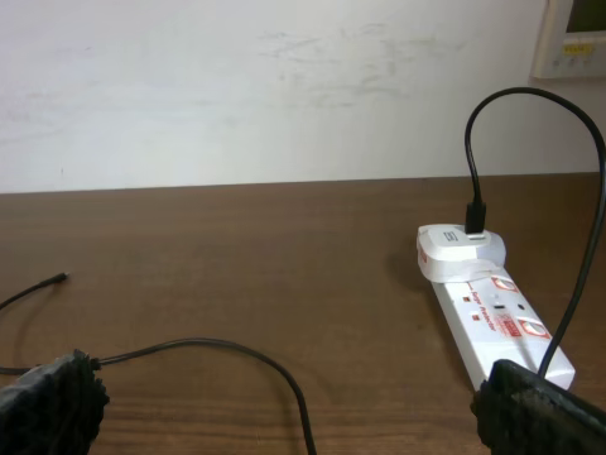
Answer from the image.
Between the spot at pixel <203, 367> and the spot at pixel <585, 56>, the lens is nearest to the spot at pixel <203, 367>.
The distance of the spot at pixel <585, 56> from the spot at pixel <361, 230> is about 36.9cm.
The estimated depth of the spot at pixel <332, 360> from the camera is 32.2cm.
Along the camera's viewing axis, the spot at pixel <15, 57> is 53.3cm out.
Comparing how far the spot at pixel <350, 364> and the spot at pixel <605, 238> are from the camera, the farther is the spot at pixel <605, 238>.
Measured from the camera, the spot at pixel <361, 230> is 49.5cm away.
